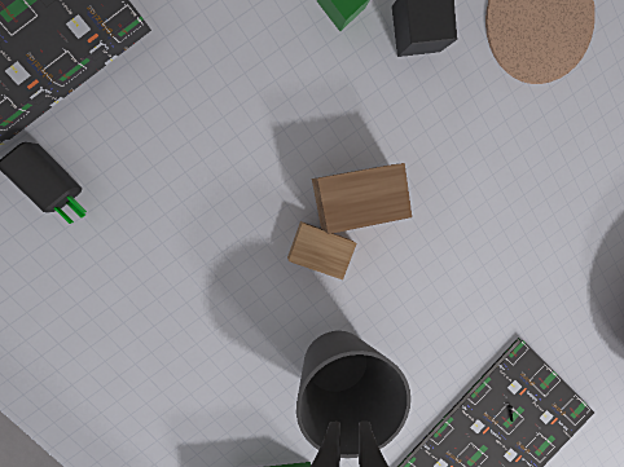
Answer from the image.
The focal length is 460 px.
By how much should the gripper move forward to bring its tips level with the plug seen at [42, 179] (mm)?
223 millimetres
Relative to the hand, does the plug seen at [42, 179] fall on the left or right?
Left
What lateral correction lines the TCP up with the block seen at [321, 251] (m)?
0.024 metres to the left
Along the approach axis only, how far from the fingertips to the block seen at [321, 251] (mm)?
269 millimetres
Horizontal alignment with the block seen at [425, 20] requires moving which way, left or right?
Right
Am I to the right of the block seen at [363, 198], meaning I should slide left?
No
